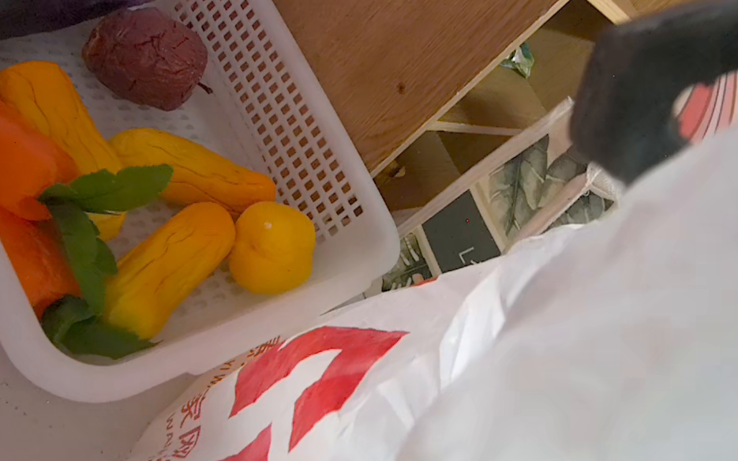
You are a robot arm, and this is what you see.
From the camera's viewpoint, the farther of the spot at pixel (43,187) and the spot at pixel (646,111) is the spot at pixel (43,187).
The spot at pixel (281,12) sits 497 millimeters from the camera.
Of the spot at pixel (220,340) and the spot at pixel (340,145), the lower depth value goes to the spot at pixel (220,340).
The Euclidean distance from the spot at pixel (340,145) to the spot at pixel (220,340) measures 200 millimeters.
In this image, the depth of the spot at pixel (249,220) is roughly 412 millimeters.
